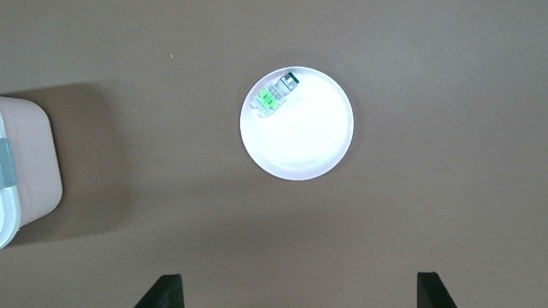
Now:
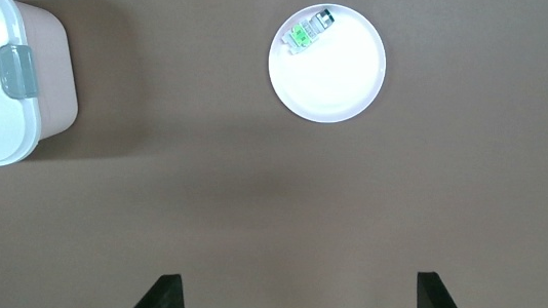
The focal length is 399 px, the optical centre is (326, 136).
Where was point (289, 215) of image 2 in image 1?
[276, 275]
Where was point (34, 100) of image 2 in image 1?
[13, 188]
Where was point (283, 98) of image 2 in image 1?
[258, 159]
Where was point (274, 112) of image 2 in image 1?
[251, 174]
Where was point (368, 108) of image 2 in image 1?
[342, 161]
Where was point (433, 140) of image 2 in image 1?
[410, 186]
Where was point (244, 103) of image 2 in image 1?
[221, 168]
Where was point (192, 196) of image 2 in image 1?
[178, 265]
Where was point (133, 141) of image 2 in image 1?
[118, 216]
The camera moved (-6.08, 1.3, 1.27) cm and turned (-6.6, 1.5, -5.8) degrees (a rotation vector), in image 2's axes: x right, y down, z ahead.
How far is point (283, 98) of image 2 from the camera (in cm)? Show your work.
Match in image 1: (258, 159)
Lens distortion: small
Without the rotation = (258, 159) rotated by (6.6, -1.5, 5.8) degrees = (247, 105)
Shift in x = 247 - 283 = -36 px
Pixels from centre = 247 - 326 = -79 px
Depth = (focal length × move right - pixels from centre × move ahead) / shift = (399 × (-6.08) - (-79) × 1.27) / (-36) = (-2425.92 - (-100.33)) / (-36) = -2325.59 / (-36) = 64.6 cm
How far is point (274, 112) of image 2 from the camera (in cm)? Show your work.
Match in image 1: (251, 174)
Lens distortion: small
Without the rotation = (251, 174) rotated by (6.6, -1.5, 5.8) degrees = (239, 120)
Shift in x = 239 - 274 = -35 px
Pixels from centre = 239 - 326 = -87 px
Depth = (focal length × move right - pixels from centre × move ahead) / shift = (399 × (-6.08) - (-87) × 1.27) / (-35) = (-2425.92 - (-110.49)) / (-35) = -2315.43 / (-35) = 66.2 cm
